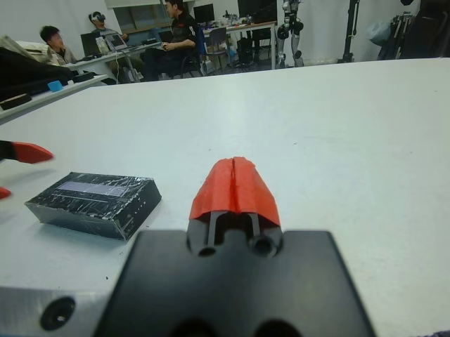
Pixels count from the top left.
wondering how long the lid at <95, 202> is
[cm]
12.2 centimetres
